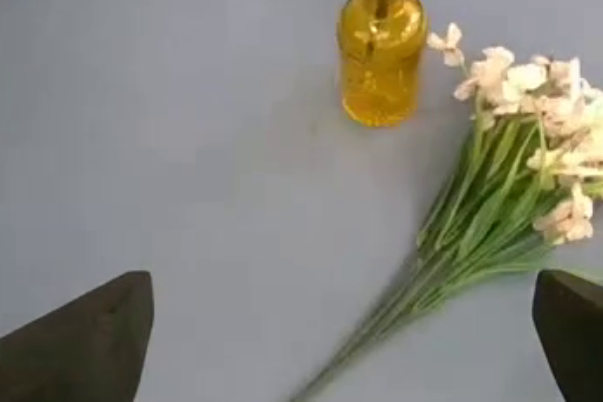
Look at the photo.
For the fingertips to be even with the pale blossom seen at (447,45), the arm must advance 346 mm.
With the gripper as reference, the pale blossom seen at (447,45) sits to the right.
